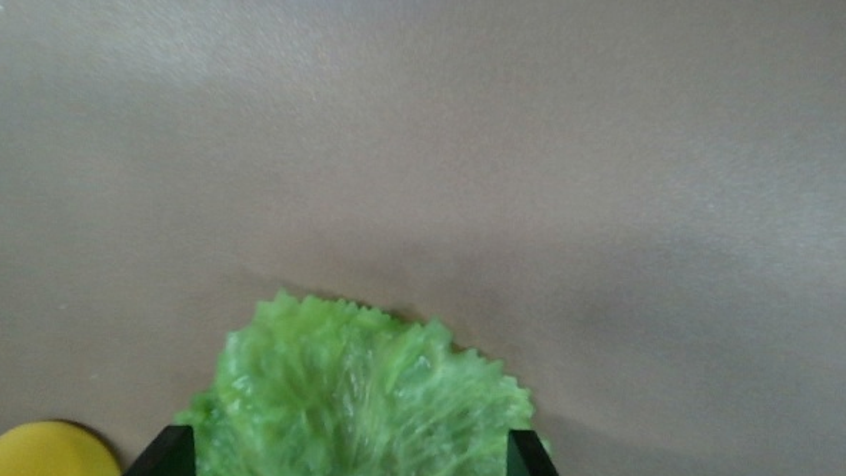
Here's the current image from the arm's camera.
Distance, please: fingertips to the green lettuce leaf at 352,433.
0.5cm
